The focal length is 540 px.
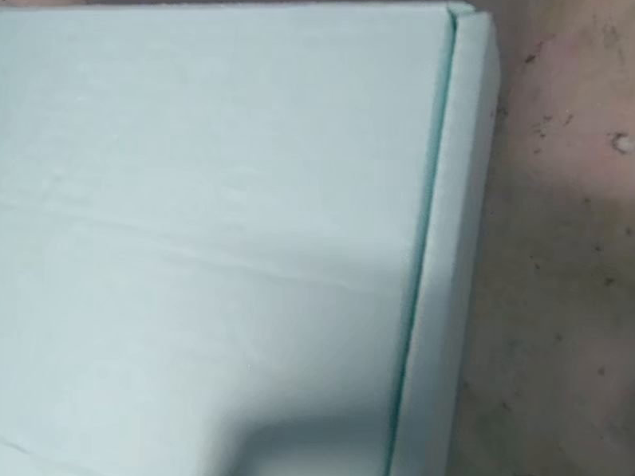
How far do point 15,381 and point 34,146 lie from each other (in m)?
0.053

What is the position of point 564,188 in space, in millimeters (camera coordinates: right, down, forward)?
(59, -11, 126)

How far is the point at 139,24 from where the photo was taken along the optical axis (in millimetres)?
127

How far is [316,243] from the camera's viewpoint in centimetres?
10.4

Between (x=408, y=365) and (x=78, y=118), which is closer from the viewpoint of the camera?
(x=408, y=365)

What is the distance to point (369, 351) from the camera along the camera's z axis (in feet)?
0.323

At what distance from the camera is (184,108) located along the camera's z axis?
0.120m

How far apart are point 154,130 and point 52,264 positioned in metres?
0.039

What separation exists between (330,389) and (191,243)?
0.041 m

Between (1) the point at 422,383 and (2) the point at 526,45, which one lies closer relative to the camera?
(1) the point at 422,383

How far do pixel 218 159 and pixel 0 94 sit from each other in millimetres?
72

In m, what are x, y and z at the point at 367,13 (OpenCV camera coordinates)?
(0.010, -0.041, 0.104)

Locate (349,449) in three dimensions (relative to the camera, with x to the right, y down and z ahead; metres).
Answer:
(0.006, 0.035, 0.098)

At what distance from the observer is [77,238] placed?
0.129m

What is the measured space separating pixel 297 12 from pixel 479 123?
4.3 centimetres

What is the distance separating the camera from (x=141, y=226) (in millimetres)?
122

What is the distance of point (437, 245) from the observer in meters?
0.096

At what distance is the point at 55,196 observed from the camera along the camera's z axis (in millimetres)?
133

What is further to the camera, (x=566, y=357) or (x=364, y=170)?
(x=566, y=357)

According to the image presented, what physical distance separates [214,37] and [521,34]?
0.248ft

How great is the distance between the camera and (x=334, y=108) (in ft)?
0.345
